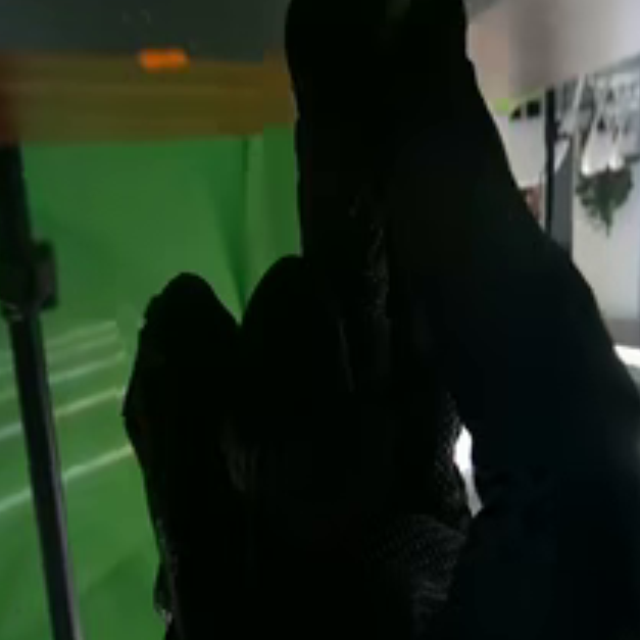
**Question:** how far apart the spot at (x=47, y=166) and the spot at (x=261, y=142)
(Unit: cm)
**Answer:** Approximately 65.7 centimeters

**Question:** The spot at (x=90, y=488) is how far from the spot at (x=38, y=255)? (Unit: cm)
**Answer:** Approximately 97.4 centimeters

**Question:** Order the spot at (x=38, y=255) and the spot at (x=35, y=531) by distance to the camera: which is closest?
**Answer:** The spot at (x=38, y=255)

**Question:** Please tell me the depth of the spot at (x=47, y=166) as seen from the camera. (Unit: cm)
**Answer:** Approximately 94.2 centimeters

